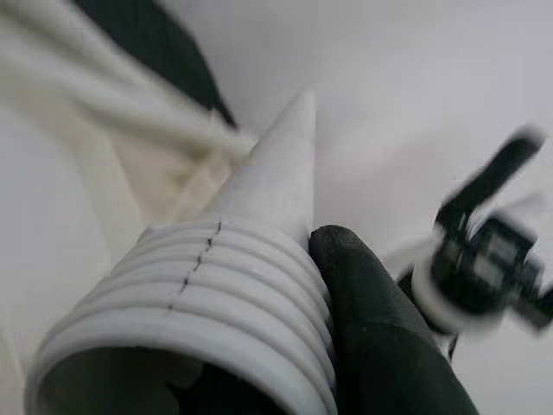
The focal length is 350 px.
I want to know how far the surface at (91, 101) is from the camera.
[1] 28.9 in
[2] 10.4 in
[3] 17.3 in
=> 2
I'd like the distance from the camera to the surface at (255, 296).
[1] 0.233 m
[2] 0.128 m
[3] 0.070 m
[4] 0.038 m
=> 3
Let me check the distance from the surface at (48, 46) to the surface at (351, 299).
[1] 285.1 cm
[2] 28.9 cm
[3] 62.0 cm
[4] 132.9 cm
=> 2
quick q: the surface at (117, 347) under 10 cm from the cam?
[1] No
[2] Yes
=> 2
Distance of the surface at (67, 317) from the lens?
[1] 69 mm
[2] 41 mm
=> 1
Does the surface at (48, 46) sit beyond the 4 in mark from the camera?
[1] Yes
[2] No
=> 1
